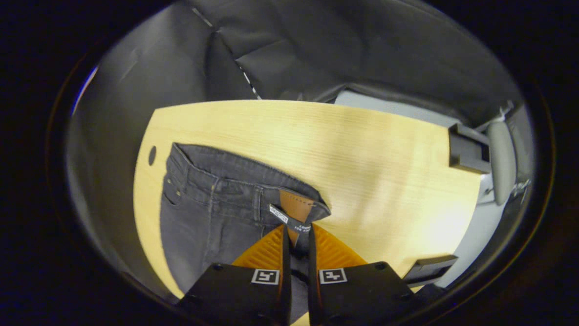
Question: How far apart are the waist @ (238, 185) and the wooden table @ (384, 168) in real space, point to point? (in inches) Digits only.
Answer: 5.9

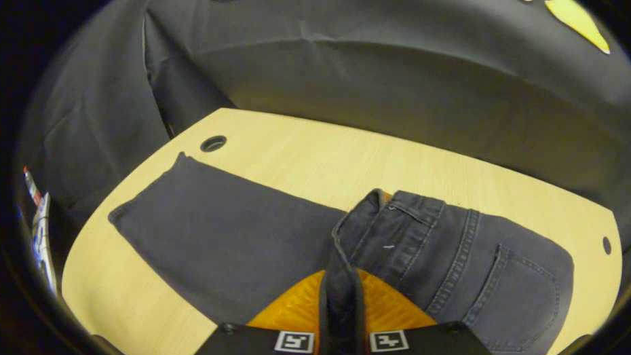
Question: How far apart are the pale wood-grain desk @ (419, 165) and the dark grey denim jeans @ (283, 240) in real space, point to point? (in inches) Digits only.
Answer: 9.3

